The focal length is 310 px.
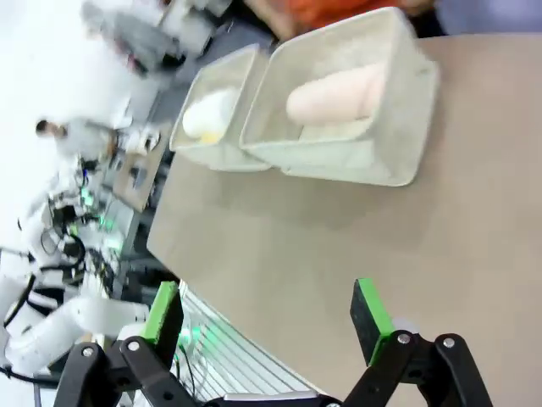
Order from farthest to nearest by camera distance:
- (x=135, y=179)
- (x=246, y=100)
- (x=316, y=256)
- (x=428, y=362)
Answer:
(x=135, y=179)
(x=246, y=100)
(x=316, y=256)
(x=428, y=362)

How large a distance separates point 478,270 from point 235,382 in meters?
0.68

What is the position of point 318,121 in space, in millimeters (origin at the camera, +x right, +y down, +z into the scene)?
(79, -154, 516)

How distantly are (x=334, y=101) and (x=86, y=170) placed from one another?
6.249ft

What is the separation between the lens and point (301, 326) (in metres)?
0.47

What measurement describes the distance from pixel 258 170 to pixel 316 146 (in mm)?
294

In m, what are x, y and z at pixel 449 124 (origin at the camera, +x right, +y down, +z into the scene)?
(0.252, -0.123, 0.377)

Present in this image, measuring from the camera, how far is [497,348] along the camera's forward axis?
25.6 centimetres

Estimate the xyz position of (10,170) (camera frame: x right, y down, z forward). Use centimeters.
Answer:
(-372.9, -56.1, 318.2)

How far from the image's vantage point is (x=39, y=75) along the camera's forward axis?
10.858ft

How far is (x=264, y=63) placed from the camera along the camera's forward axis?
1.848 ft

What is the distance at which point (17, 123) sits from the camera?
10.429 feet

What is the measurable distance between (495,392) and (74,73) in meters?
5.30

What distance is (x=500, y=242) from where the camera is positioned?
290 millimetres

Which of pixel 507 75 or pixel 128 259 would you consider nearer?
pixel 507 75

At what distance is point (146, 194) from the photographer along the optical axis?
181.4 cm

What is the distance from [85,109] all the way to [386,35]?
477.6 centimetres

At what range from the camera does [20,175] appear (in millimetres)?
3299

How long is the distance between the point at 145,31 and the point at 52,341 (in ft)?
7.73

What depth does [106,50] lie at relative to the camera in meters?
3.96

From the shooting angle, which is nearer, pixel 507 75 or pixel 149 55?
pixel 507 75

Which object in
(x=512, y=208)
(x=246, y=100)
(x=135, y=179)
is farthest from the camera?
(x=135, y=179)

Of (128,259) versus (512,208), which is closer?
(512,208)
